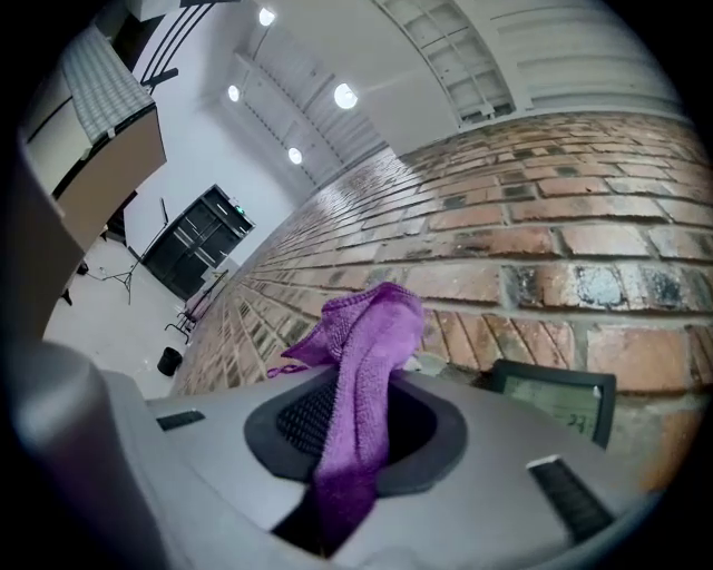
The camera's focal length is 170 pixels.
- Could you estimate how far the point at <375, 322> is from the camera?
- 9.9 cm.
- Give me the range from the camera to the point at <312, 347>.
- 10.9 cm.
- Which lies at a shorter distance from the camera: the point at <413, 135> or the point at <499, 258>?
- The point at <499, 258>.
- What is the direct line distance between the point at <499, 258> and the point at <324, 145>?
- 543.5 cm.
- The point at <459, 290> and the point at <324, 145>: how much farther off is the second one?
- 373.6 cm.
- Estimate depth: the point at <320, 150>.
- 405.0 cm.
